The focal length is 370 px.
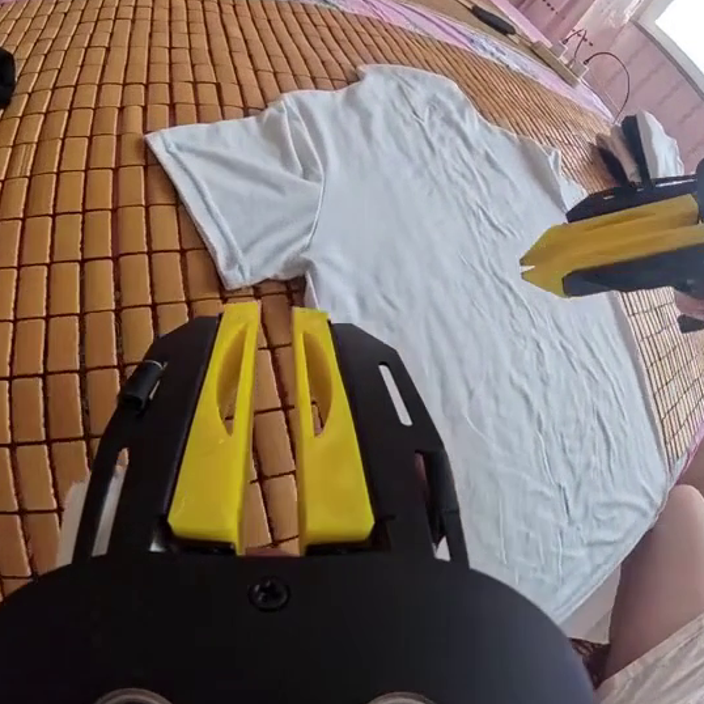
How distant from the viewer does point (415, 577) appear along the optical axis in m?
0.055

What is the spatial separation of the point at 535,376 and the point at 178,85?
447 mm

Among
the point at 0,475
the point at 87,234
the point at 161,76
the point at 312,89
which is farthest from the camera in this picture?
the point at 312,89

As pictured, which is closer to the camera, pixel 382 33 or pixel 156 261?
pixel 156 261

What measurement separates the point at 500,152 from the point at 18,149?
56.8 cm

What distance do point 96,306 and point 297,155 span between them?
21.2cm

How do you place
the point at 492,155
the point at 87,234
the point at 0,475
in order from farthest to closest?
1. the point at 492,155
2. the point at 87,234
3. the point at 0,475

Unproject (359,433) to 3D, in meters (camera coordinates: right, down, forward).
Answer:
(0.002, 0.018, 0.082)

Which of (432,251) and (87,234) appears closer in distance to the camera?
(87,234)

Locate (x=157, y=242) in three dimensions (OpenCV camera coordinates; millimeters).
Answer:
(-134, -75, 223)

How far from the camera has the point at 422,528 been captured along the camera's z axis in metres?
0.067

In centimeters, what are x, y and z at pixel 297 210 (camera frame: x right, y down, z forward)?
(-4.1, -11.1, 27.3)

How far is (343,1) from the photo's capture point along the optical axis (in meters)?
0.476

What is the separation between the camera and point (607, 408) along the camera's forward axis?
14.98 inches

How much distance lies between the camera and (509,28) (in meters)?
0.792

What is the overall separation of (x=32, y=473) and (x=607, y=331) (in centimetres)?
58.7

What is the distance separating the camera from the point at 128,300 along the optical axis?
0.206 meters

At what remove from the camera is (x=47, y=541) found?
5.78 inches

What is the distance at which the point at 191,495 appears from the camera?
0.210 ft

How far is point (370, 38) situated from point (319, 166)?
363 mm

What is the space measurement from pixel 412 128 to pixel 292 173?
199mm

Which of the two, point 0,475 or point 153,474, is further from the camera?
point 0,475

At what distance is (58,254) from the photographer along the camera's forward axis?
0.622 ft
